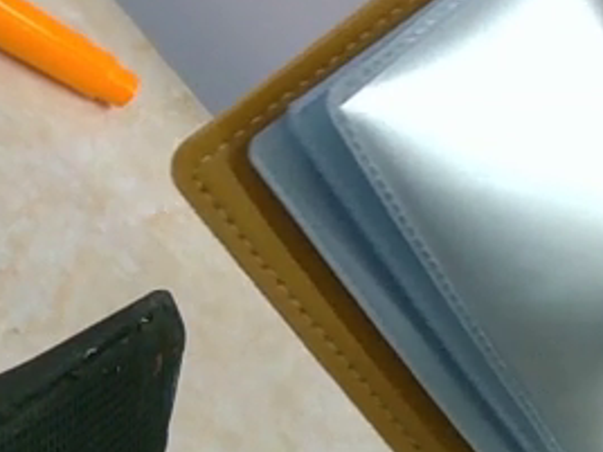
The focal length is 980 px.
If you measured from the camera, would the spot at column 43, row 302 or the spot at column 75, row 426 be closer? The closer one is the spot at column 75, row 426.
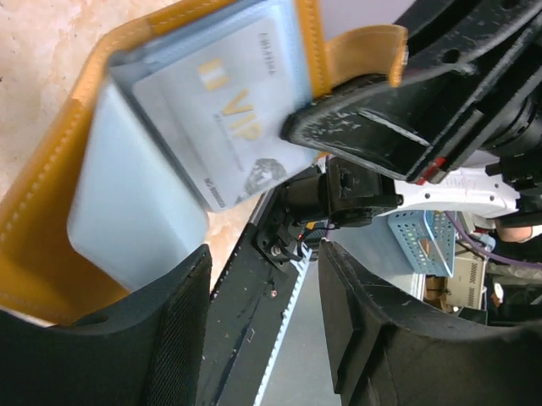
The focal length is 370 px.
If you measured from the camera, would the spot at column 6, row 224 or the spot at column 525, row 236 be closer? The closer one is the spot at column 6, row 224.
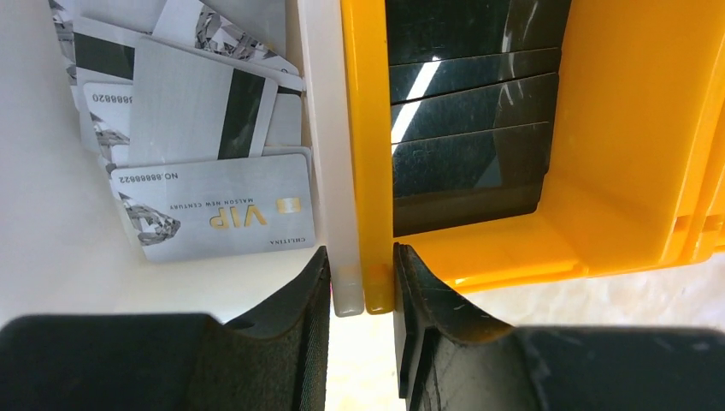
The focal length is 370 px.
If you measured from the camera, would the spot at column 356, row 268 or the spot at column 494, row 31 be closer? The closer one is the spot at column 356, row 268.
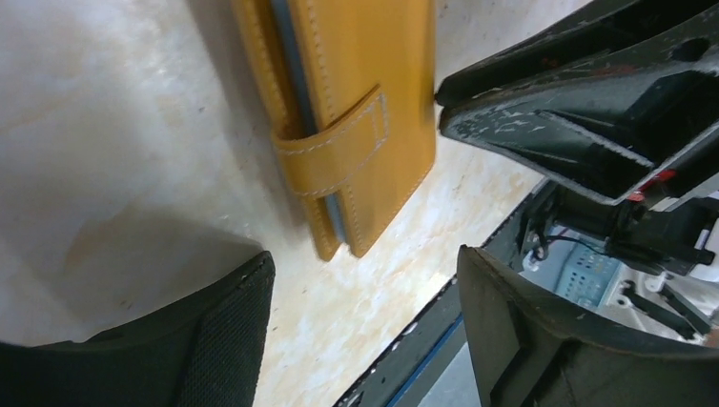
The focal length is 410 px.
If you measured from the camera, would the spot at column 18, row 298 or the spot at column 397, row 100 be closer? The closer one is the spot at column 18, row 298.
